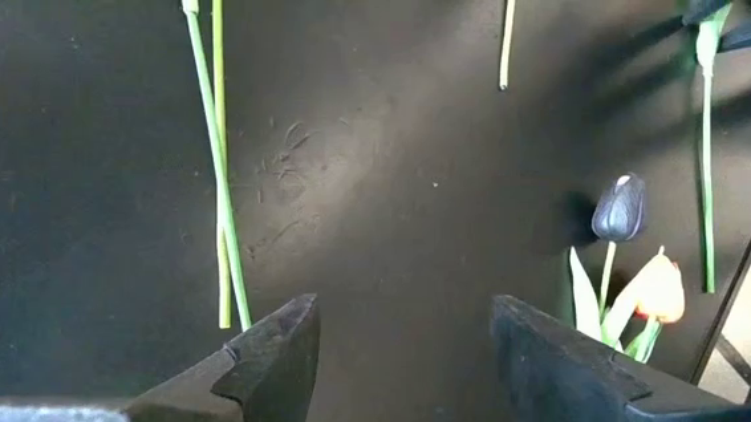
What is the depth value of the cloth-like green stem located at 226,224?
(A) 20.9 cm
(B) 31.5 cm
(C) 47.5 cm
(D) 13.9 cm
(A) 20.9 cm
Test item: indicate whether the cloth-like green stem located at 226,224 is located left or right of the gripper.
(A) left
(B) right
(A) left
